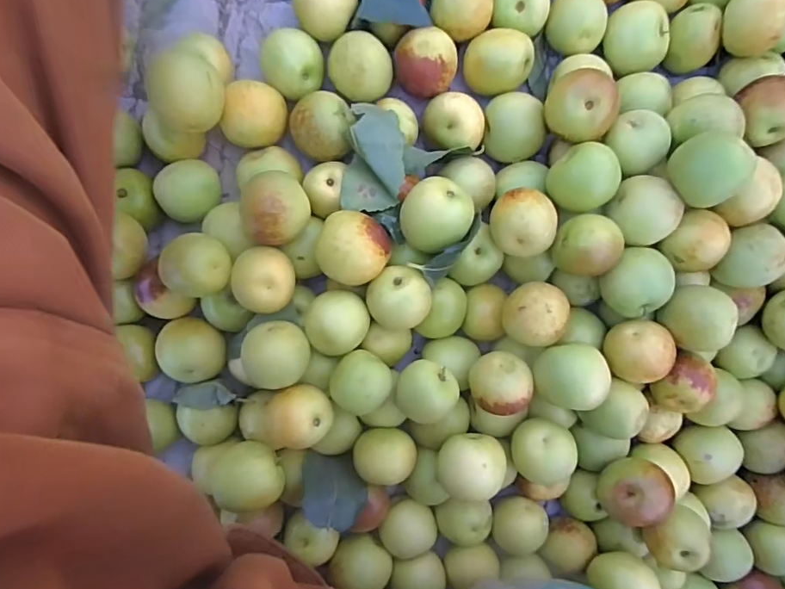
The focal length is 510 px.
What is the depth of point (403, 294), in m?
0.267
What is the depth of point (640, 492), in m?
0.282
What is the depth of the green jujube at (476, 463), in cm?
29.1
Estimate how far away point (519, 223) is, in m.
0.266
